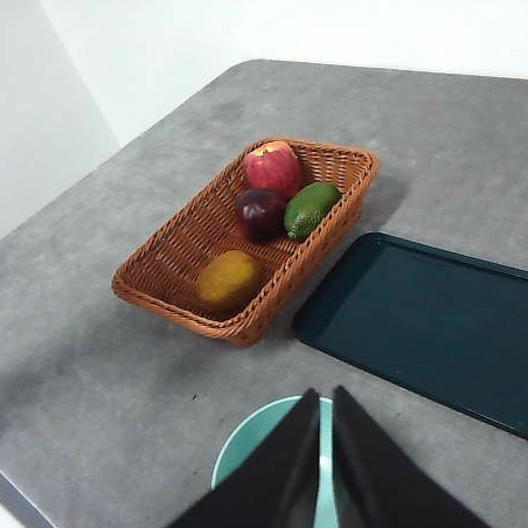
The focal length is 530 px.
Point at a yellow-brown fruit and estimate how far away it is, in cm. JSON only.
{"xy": [229, 279], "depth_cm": 54.0}
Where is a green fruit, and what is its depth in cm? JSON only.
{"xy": [311, 209], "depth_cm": 57.9}
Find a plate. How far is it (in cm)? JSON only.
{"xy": [454, 331], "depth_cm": 48.9}
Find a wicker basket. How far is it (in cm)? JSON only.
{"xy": [175, 263], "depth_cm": 61.1}
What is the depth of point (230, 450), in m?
0.40
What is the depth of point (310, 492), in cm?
10.2
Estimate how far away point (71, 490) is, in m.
0.46
